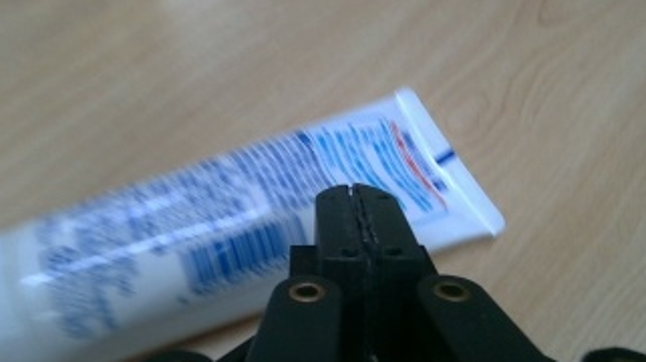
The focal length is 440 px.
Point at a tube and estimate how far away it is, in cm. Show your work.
Position in the image: (202, 242)
Endpoints: (156, 178), (207, 328)
Size in pixels = sqrt((207 - 156)**2 + (328 - 178)**2) = 158 px
Actual size ~ 4.4 cm
Depth = focal length * actual size / size in pixels = 440 * 4.4 / 158 = 12.3 cm
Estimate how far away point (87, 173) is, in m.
0.15
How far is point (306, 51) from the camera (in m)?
0.18
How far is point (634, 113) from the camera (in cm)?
17.3
